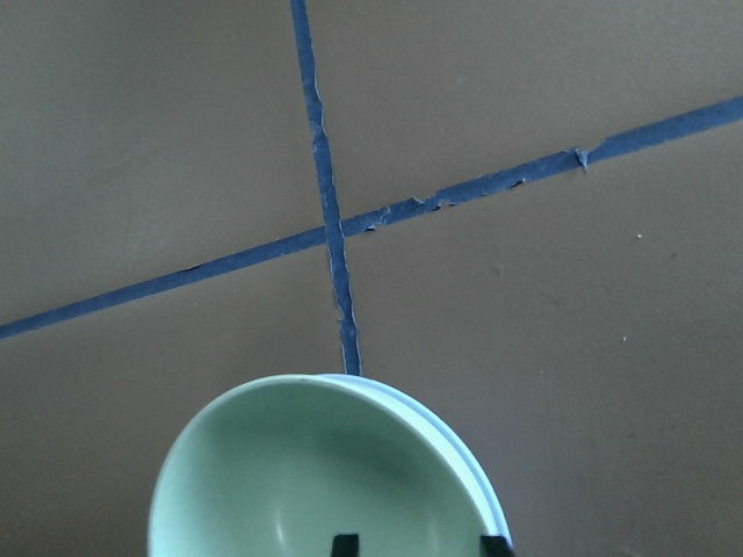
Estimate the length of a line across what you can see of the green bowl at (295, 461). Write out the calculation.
Actual size ≈ 12.5 cm
Edge pixels: (164, 465), (449, 465)
Size in pixels = 449 - 164 = 285 px
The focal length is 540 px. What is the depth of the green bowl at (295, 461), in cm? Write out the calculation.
Depth = focal length * actual size / size in pixels = 540 * 12.5 / 285 = 23.7 cm
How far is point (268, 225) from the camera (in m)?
0.310
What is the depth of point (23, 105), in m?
0.418
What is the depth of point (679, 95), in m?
0.233
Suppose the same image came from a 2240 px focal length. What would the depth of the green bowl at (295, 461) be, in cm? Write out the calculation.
Depth = focal length * actual size / size in pixels = 2240 * 12.5 / 285 = 98.2 cm
